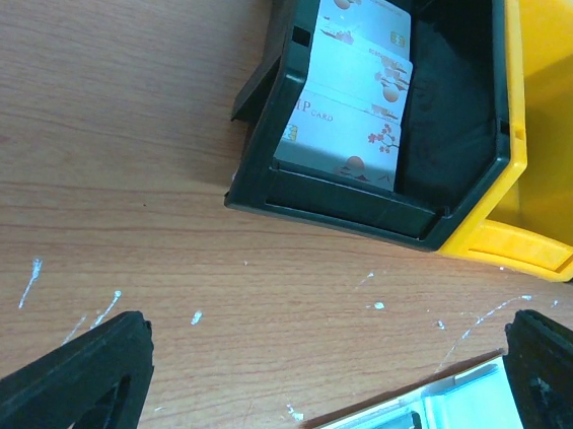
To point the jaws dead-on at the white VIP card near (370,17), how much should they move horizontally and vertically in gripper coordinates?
Go 29 millimeters right and 66 millimeters up.

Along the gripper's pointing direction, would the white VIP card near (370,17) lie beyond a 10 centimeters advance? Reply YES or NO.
YES.

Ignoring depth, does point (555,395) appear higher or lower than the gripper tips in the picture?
In the picture, point (555,395) appears lower than the gripper tips.

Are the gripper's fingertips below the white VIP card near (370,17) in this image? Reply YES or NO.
YES.

